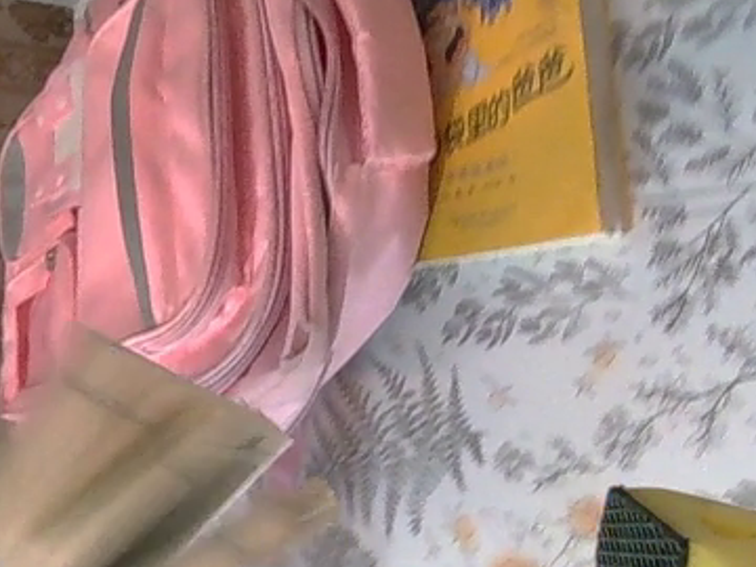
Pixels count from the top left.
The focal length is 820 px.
Distance, please: fingertips to the yellow book. Answer in mm. No need to be exact. Format: JSON
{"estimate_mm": 308}
how far is the hand from the backpack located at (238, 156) at the finger tips
Answer in mm. No need to be exact. Format: JSON
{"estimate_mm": 335}
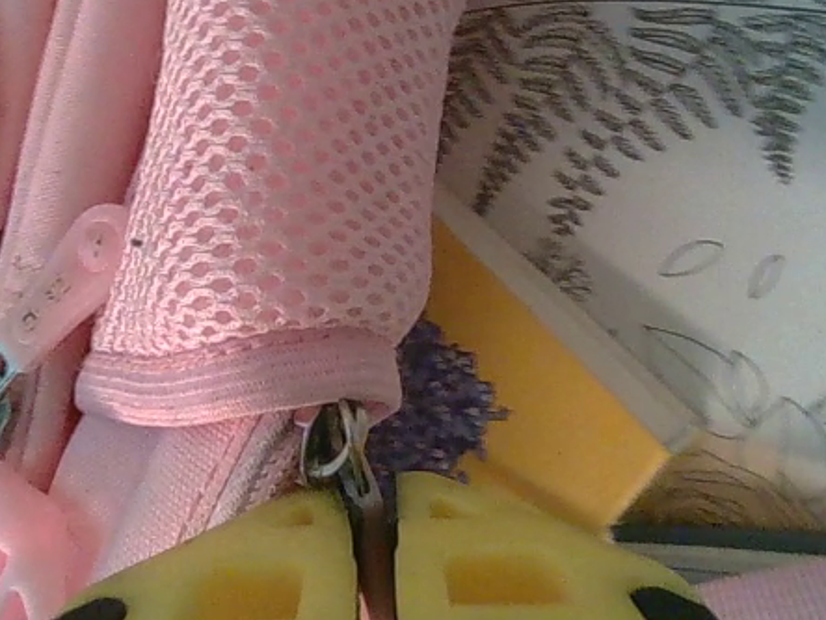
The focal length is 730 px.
Distance, please: fingertips to the yellow book located at (557, 391). Answer in mm. No need to be exact. Format: JSON
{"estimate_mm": 62}
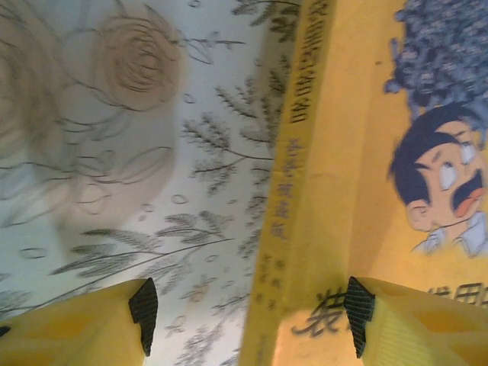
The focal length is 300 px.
Distance, please: fingertips to the floral table cloth located at (114, 152). Answer in mm. No need to be exact. Format: JSON
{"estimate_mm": 60}
